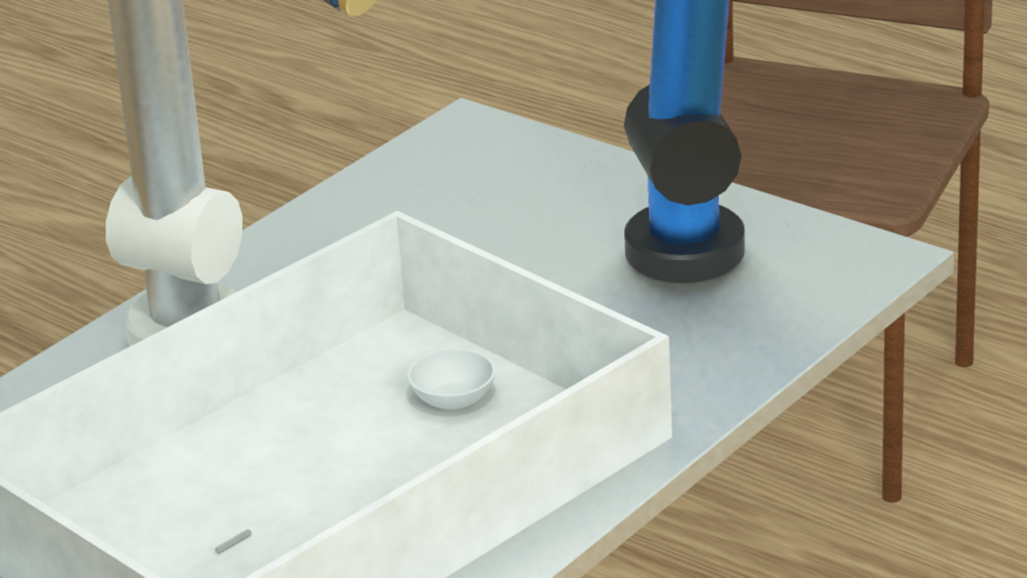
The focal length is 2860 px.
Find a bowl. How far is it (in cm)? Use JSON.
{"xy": [452, 377], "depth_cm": 300.3}
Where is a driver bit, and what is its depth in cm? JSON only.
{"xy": [233, 541], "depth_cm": 277.3}
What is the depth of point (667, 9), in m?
3.040
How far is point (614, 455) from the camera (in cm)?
284.4
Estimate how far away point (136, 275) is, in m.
4.745
